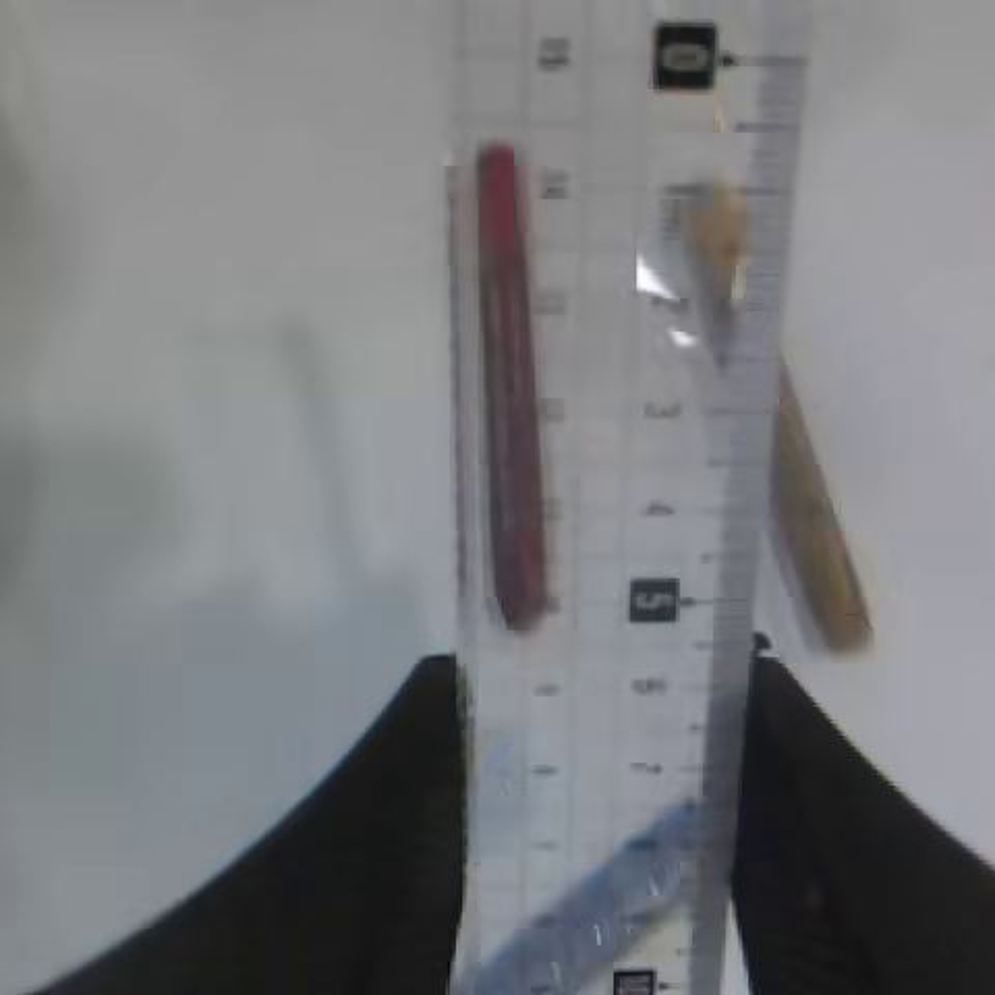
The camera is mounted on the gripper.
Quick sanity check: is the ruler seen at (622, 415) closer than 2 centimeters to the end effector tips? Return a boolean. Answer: false
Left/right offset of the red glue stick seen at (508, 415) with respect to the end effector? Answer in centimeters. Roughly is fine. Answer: 1 centimeter to the left
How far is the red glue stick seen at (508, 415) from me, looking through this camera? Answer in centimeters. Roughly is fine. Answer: about 10 centimeters
